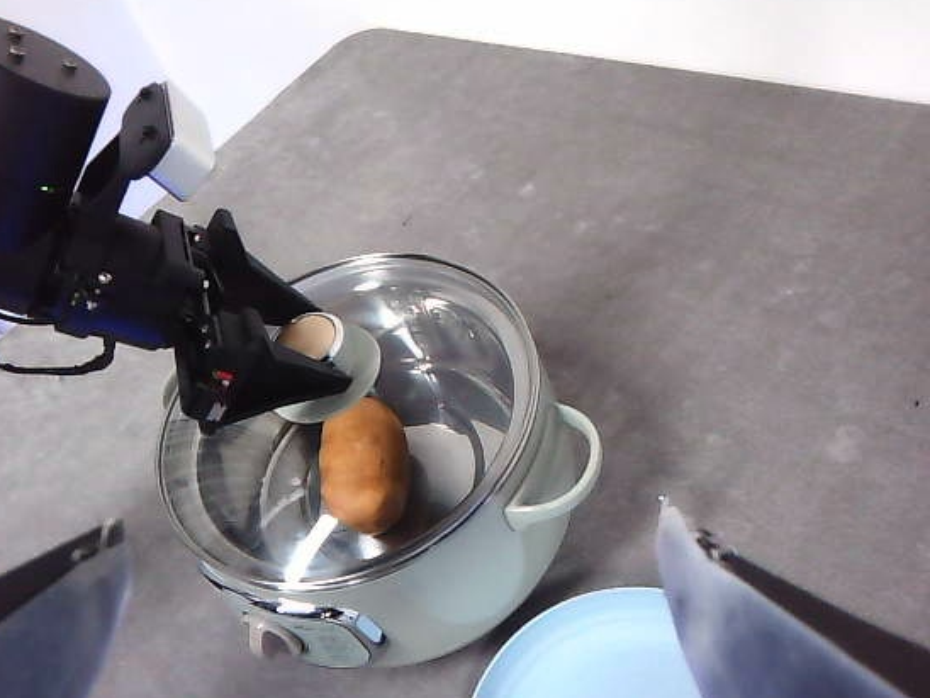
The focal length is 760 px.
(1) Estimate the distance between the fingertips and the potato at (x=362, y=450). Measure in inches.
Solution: about 13.3 inches
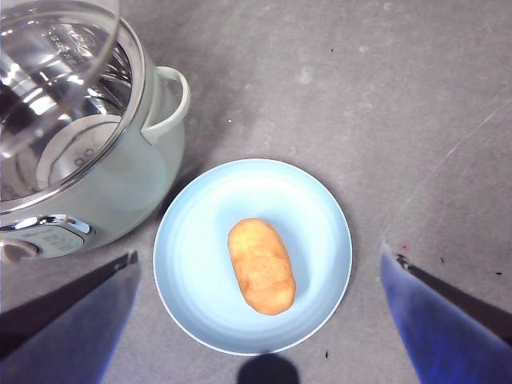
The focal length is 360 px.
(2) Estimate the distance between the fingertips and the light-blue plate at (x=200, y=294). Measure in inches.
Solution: about 10.0 inches
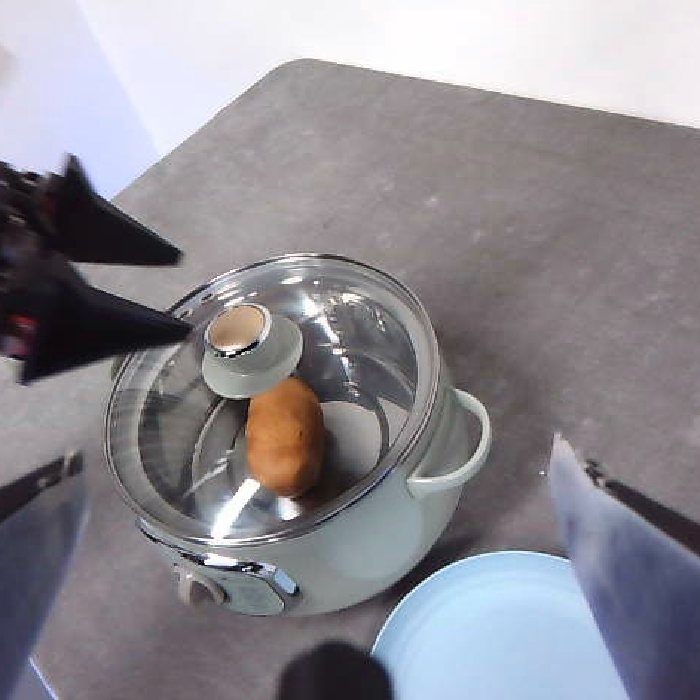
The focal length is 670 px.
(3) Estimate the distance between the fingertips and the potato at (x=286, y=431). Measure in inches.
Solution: about 13.4 inches
